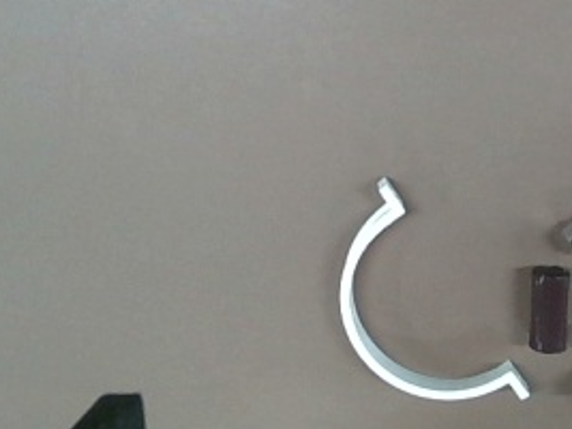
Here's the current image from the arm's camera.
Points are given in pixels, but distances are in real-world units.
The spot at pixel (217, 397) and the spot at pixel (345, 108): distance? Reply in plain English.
About 10 in.
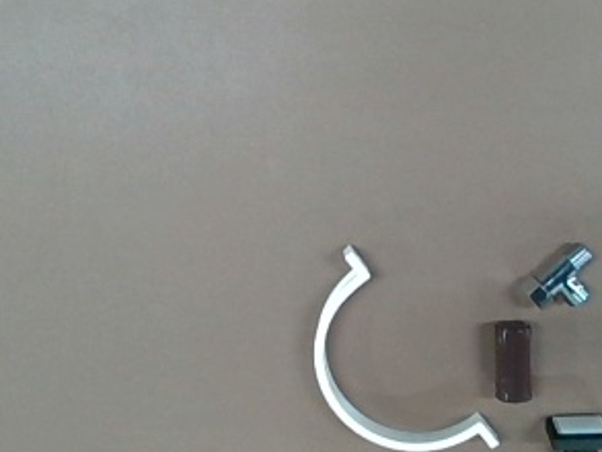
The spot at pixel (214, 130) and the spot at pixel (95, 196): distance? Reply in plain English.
About 4 in.
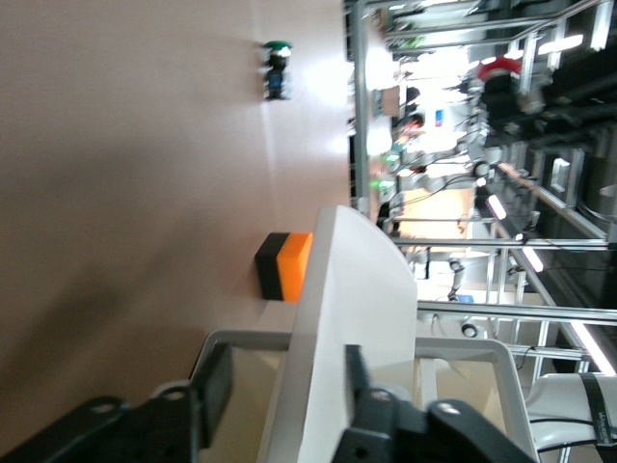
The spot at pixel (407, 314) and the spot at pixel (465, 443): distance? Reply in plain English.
About 7 in.
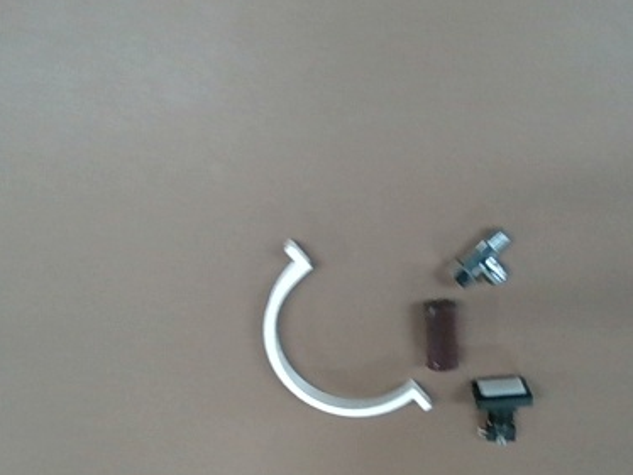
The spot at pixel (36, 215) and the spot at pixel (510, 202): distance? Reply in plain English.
About 17 in.
